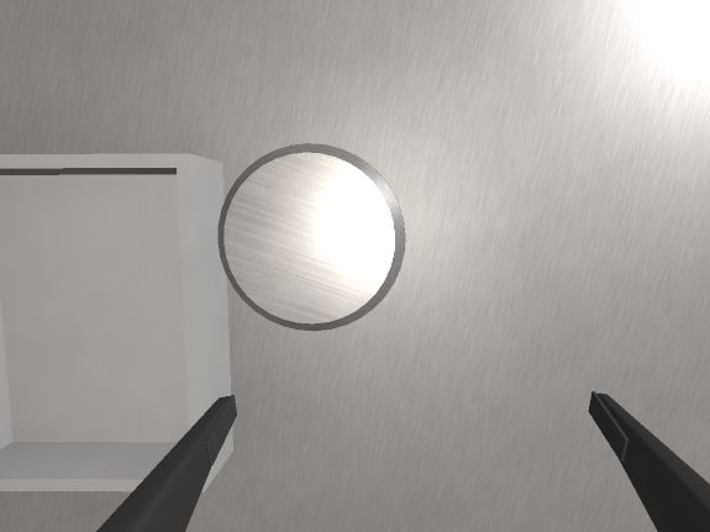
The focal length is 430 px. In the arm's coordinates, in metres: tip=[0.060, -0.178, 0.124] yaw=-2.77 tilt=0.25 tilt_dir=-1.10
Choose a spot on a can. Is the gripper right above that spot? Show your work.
Can: pixel (311, 237)
Where the gripper would land: (405, 287)
Offset right in the picture ≈ -0.036 m
Offset up in the picture ≈ 0.039 m
Picture right, in the arm's axes = (cos(yaw), sin(yaw)) = (cos(-2.77), sin(-2.77)) = (-0.932, -0.363)
Picture up, in the arm's axes = (-sin(yaw), cos(yaw)) = (0.363, -0.932)
Move = offset right × picture right + offset up × picture up = -0.036 × (-0.932, -0.363) + 0.039 × (0.363, -0.932) = (0.048, -0.023) m
New position = tip + move = (0.060, -0.178) + (0.048, -0.023) = (0.108, -0.201) m
Distance to move = √(0.048² + (-0.023)²) = 0.053 m
Lined up (within 0.02 m)? 0.053 ≥ 0.02, so no
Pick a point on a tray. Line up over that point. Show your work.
Tray: pixel (108, 316)
Where the gripper would land: (405, 287)
Offset right in the picture ≈ -0.191 m
Offset up in the picture ≈ -0.018 m
Picture right, in the arm's axes = (cos(yaw), sin(yaw)) = (cos(-2.77), sin(-2.77)) = (-0.932, -0.363)
Picture up, in the arm's axes = (-sin(yaw), cos(yaw)) = (0.363, -0.932)
Move = offset right × picture right + offset up × picture up = -0.191 × (-0.932, -0.363) + (-0.018) × (0.363, -0.932) = (0.171, 0.086) m
New position = tip + move = (0.060, -0.178) + (0.171, 0.086) = (0.231, -0.092) m
Distance to move = √(0.171² + 0.086²) = 0.191 m
Lined up already (within 0.02 m)? 0.191 ≥ 0.02, so no
